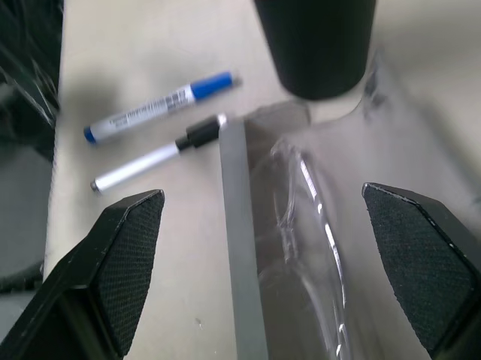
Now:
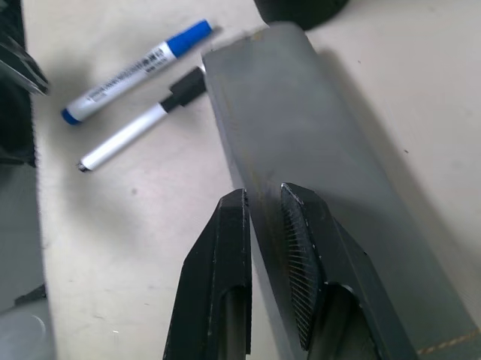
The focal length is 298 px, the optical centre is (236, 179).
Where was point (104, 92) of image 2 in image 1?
[126, 120]
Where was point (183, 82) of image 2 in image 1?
[199, 128]
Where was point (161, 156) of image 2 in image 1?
[168, 191]
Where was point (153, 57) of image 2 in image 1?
[176, 96]
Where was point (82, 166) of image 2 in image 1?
[94, 185]
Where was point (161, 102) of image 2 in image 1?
[177, 141]
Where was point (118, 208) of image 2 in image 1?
hidden
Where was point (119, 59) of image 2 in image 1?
[145, 89]
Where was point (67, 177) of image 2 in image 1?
[79, 192]
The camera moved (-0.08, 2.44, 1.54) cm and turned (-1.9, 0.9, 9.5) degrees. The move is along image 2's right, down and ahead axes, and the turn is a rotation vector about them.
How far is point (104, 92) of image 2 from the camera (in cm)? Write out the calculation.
In image 1: (126, 120)
Lens distortion: small
Corrected for the turn = (126, 120) rotated by (1.9, -0.9, -9.5) degrees = (111, 129)
Disparity in y = 129 - 92 = 37 px
Pixels from centre = 129 - 179 = -50 px
Depth = (focal length * move down - pixels from centre * move ahead) / disparity = (298 * 2.44 - (-50) * 1.54) / 37 = (727.12 - (-77)) / 37 = 804.12 / 37 = 21.7 cm
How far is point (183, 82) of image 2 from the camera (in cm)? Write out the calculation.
In image 1: (199, 128)
Lens distortion: small
Corrected for the turn = (199, 128) rotated by (1.9, -0.9, -9.5) degrees = (185, 125)
Disparity in y = 125 - 82 = 43 px
Pixels from centre = 125 - 179 = -54 px
Depth = (focal length * move down - pixels from centre * move ahead) / disparity = (298 * 2.44 - (-54) * 1.54) / 43 = (727.12 - (-83.16)) / 43 = 810.28 / 43 = 18.8 cm
